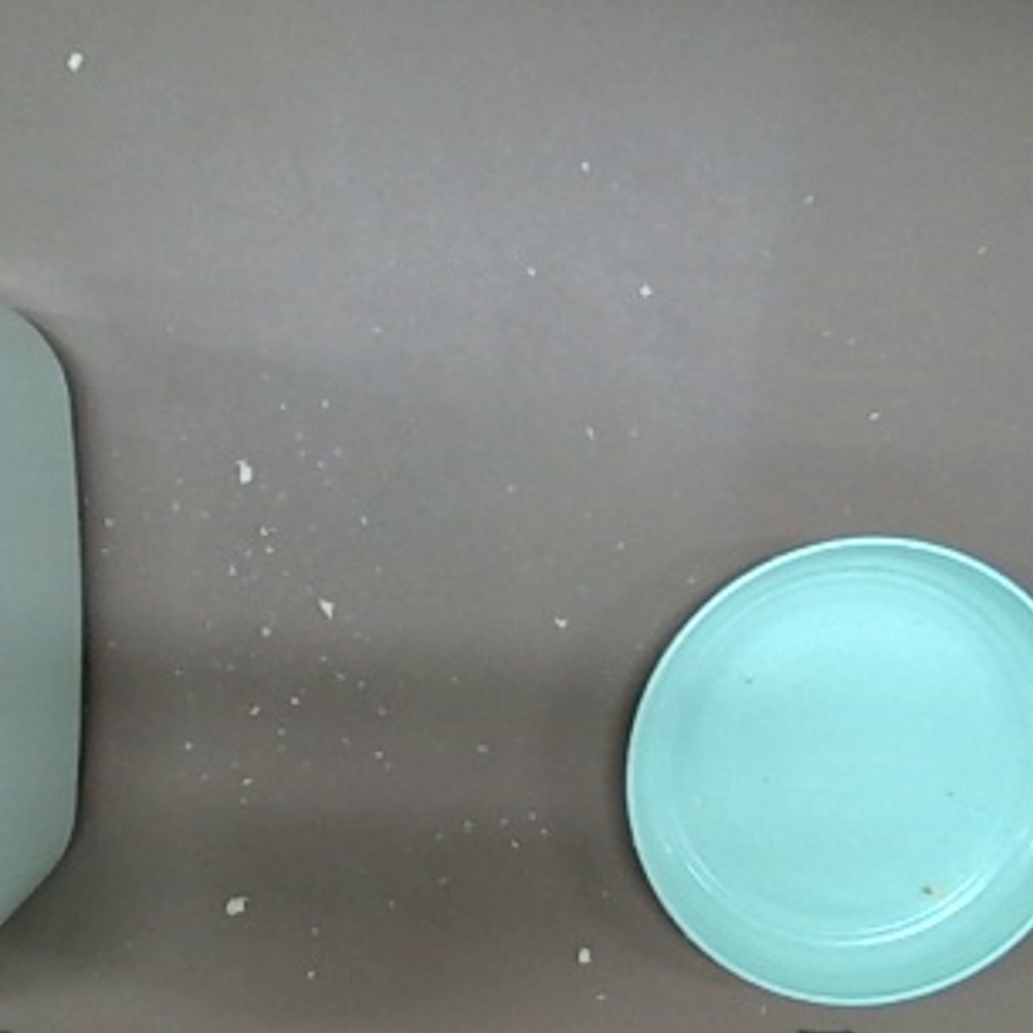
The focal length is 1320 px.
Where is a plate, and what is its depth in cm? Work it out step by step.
Position in the image: (865, 750)
Edge pixels: (863, 540), (863, 1004)
Size in pixels = 1004 - 540 = 464 px
Real size ≈ 19.9 cm
Depth = focal length * real size / size in pixels = 1320 * 19.9 / 464 = 56.6 cm
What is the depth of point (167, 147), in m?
0.527
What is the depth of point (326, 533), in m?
0.545
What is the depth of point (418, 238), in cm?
53.4
